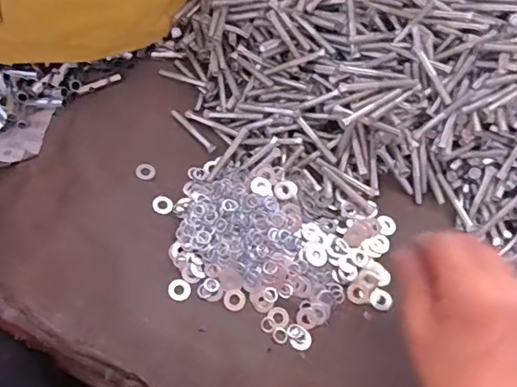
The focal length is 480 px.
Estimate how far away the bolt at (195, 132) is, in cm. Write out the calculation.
Opposite edges: (172, 110), (214, 151)
Real size: about 5.5 cm
Size in pixels = sqrt((214 - 172)^2 + (151 - 110)^2) = 59 px
Distance from the camera = focal length * real size / size in pixels = 480 * 5.5 / 59 = 44.7 cm
